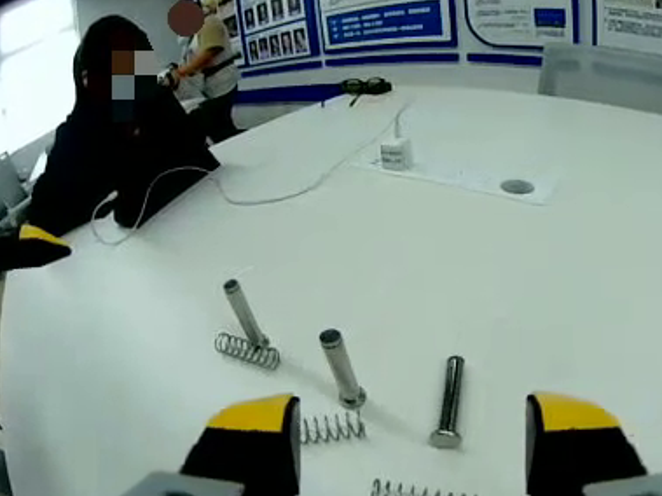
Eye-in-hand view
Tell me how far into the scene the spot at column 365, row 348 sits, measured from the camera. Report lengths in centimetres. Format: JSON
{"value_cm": 24.4}

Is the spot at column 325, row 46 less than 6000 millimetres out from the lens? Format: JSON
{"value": true}

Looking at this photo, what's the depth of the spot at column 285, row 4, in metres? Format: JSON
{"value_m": 2.708}

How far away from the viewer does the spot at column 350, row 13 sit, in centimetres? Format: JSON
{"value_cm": 233.6}

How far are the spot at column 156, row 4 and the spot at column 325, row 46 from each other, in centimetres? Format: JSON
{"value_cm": 275.9}

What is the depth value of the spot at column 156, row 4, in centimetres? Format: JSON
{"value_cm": 349.7}

